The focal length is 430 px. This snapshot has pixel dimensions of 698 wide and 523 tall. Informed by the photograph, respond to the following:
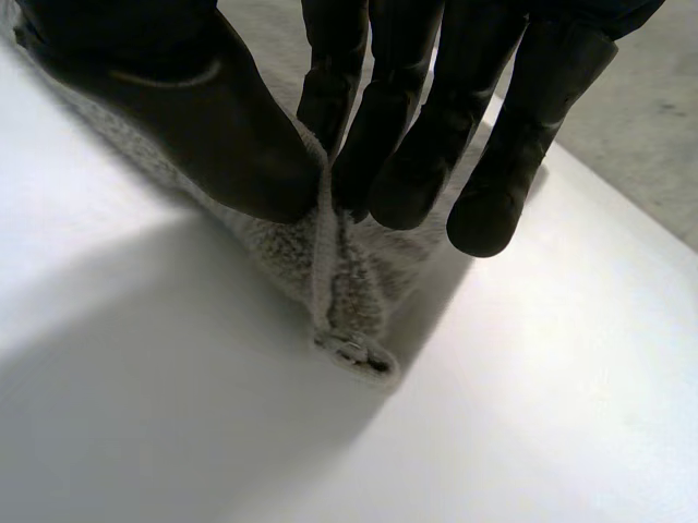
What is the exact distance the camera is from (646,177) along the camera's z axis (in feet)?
1.83

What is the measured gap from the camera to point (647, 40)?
20.00 inches

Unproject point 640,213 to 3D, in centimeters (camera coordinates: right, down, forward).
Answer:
(38.8, -5.9, 56.0)

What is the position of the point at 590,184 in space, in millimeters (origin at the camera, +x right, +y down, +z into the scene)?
(296, -88, 514)

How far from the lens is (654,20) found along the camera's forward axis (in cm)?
49.8

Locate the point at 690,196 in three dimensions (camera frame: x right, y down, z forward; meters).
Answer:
(0.440, -0.078, 0.541)

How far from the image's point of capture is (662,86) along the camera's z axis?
0.52 meters

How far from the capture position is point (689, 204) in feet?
1.79

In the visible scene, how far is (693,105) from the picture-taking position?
19.99 inches

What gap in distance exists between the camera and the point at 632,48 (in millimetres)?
517

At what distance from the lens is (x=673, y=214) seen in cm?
55.7

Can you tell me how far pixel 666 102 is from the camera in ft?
1.70
